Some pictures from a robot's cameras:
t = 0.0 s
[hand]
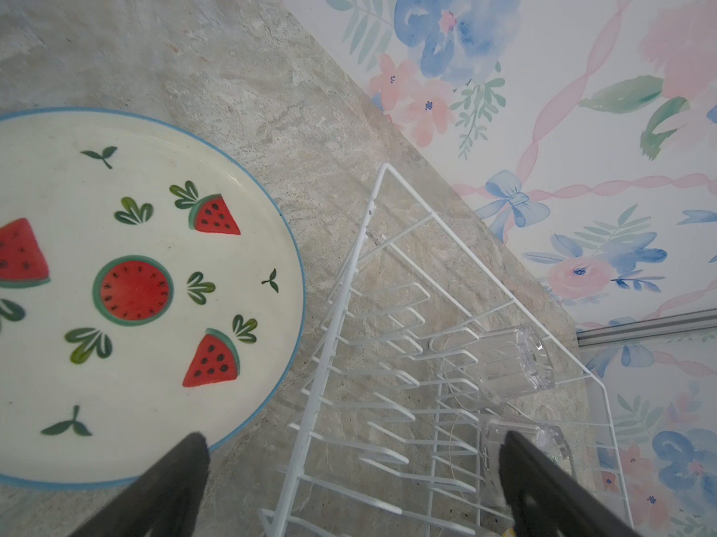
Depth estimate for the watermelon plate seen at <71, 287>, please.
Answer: 164 mm
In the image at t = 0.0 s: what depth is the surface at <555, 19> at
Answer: 375 mm
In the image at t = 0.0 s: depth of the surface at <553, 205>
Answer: 565 mm
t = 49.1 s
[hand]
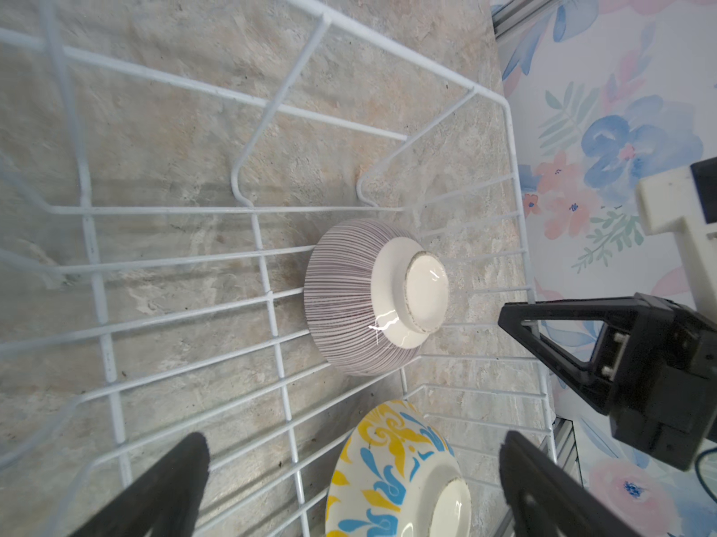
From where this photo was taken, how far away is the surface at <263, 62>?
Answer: 224 mm
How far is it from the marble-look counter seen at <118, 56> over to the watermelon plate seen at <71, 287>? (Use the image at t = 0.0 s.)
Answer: 193 mm
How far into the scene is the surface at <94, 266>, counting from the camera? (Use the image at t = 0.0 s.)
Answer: 174 mm
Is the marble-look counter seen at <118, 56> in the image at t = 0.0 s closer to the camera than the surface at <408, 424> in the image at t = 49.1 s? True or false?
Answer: false
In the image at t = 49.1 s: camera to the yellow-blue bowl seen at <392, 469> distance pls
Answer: 184 mm
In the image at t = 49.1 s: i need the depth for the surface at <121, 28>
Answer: 168 mm
